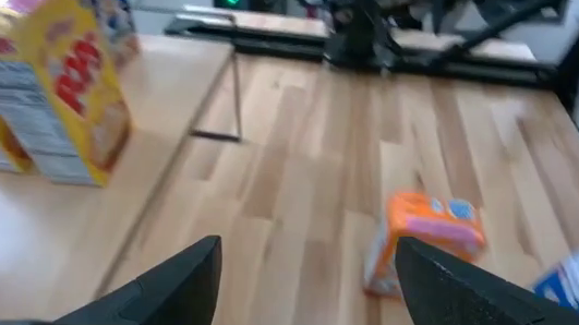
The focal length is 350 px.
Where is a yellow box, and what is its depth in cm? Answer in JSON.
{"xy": [25, 36], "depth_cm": 17.9}
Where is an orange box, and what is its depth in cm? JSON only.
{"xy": [439, 221], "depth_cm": 27.9}
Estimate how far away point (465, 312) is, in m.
0.073
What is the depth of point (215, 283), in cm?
9.6
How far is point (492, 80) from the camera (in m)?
0.642
